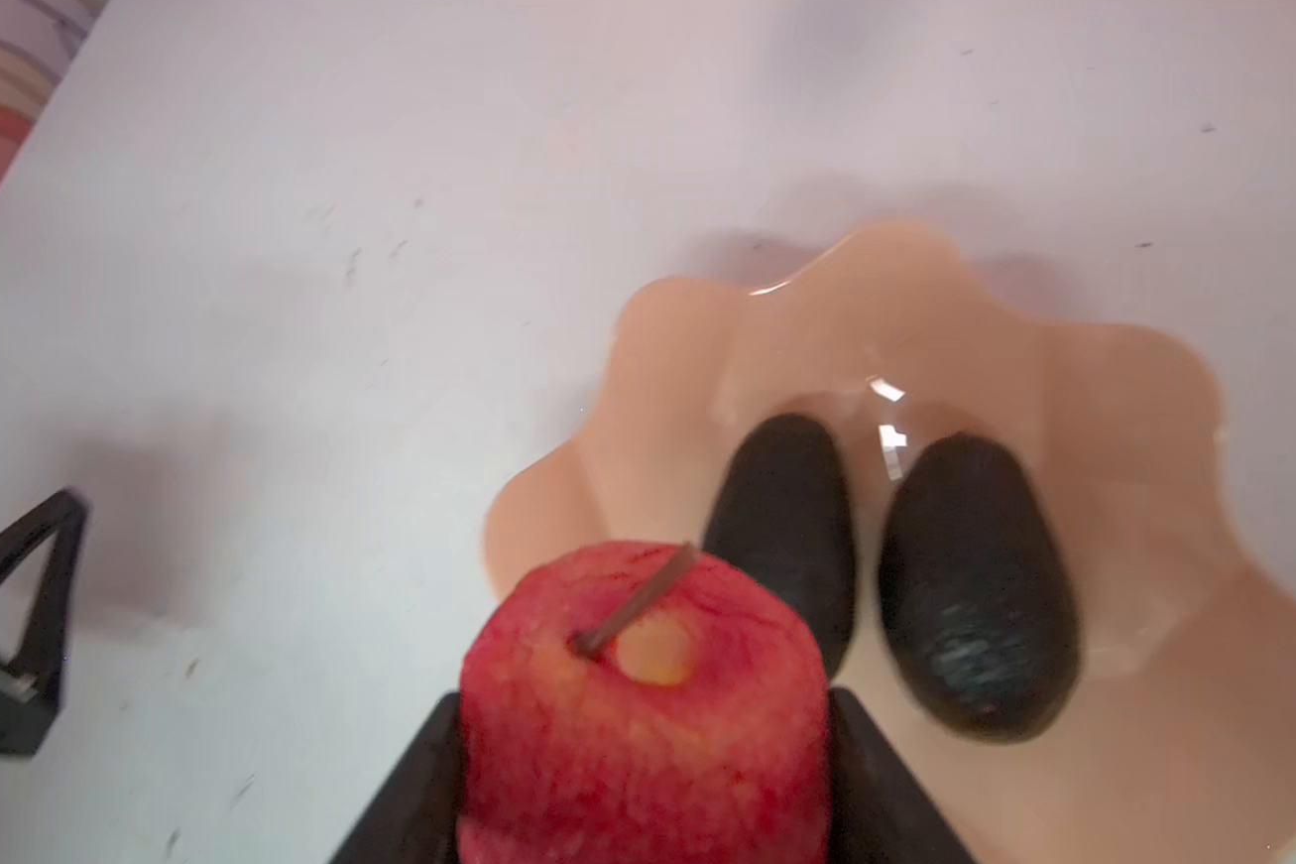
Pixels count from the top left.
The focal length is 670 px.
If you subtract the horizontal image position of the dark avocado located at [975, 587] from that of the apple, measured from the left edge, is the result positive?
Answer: no
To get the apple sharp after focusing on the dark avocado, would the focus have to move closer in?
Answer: yes
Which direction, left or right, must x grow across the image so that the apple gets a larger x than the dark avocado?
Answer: left
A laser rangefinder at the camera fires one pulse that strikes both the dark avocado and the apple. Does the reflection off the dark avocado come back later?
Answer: yes
